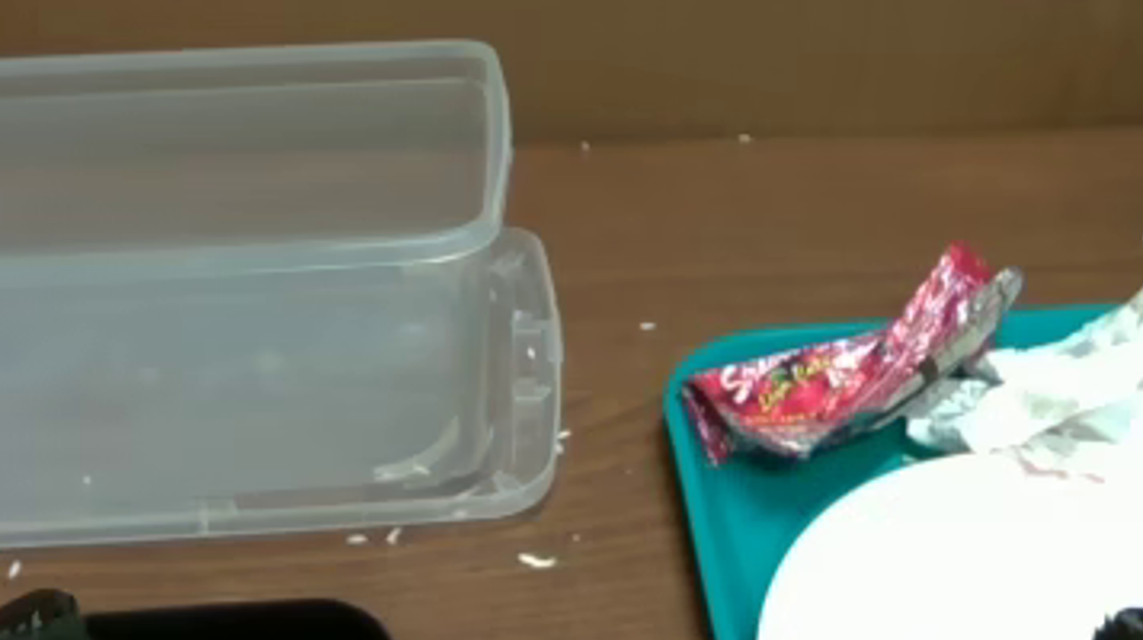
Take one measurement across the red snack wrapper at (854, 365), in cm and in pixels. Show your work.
Physical size: about 13.5 cm
Opposite edges: (701, 444), (1020, 281)
Size in the image = sqrt((1020 - 701)^2 + (444 - 281)^2) = 358 px
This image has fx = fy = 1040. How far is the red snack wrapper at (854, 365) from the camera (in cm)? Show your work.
Depth = focal length * physical size / size in the image = 1040 * 13.5 / 358 = 39.2 cm
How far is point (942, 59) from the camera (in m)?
0.605
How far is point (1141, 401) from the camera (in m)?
0.345
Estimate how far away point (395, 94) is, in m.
0.426
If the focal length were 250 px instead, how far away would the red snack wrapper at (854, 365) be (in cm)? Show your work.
Depth = focal length * physical size / size in the image = 250 * 13.5 / 358 = 9.4 cm
